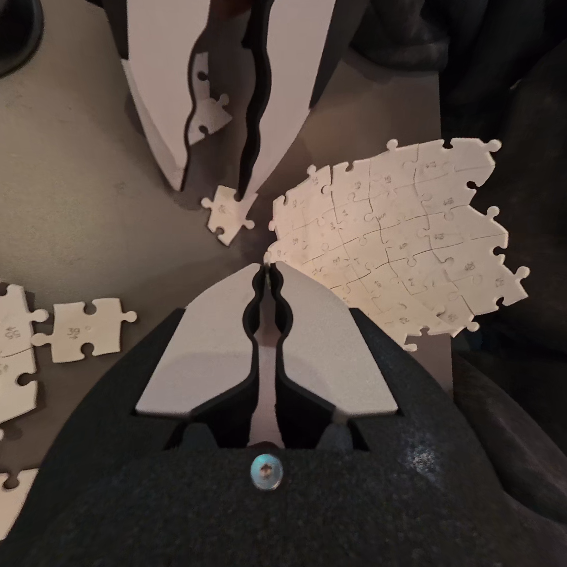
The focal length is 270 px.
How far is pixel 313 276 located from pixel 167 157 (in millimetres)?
110

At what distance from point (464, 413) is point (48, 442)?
272 millimetres

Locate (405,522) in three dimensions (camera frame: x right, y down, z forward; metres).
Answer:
(0.019, 0.038, 0.044)

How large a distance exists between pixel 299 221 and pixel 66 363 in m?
0.14

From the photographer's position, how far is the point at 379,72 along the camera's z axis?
249 mm

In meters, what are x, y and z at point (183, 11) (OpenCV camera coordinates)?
(-0.035, -0.094, 0.091)

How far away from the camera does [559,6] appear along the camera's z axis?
10.19 inches

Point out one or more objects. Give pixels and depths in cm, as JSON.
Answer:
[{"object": "small grey-brown table", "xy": [55, 180], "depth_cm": 12.6}, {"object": "curved puzzle shell", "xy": [401, 239], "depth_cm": 17.8}]

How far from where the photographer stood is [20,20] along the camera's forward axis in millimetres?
121

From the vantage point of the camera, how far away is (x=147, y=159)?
147mm

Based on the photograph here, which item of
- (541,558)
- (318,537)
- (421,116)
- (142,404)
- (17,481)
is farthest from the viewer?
(421,116)

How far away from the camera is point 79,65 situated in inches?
5.37

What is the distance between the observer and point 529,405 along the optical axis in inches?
10.59

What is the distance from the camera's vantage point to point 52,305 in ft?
0.40

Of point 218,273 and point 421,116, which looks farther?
point 421,116

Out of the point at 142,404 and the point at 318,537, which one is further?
the point at 142,404

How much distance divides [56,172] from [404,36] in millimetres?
275

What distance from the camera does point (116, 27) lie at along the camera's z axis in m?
0.09
